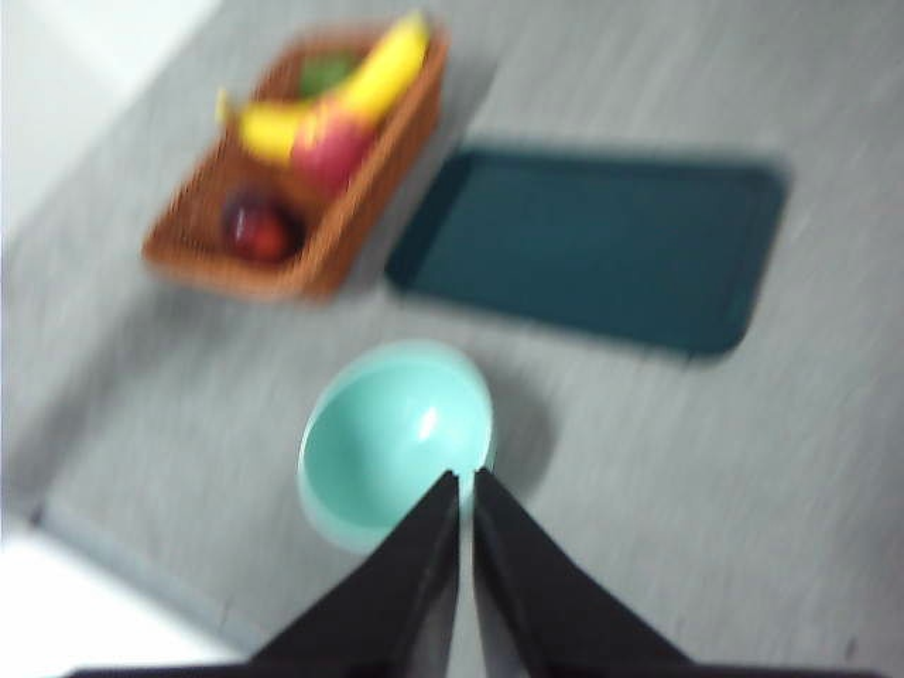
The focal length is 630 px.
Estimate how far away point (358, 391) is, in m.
0.413
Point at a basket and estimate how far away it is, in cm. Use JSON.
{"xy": [184, 247], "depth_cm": 56.4}
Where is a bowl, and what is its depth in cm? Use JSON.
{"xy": [403, 415], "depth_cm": 42.4}
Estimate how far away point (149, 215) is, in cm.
67.0
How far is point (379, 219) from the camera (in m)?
0.543
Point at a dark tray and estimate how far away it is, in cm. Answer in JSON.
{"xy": [644, 250], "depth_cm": 42.9}
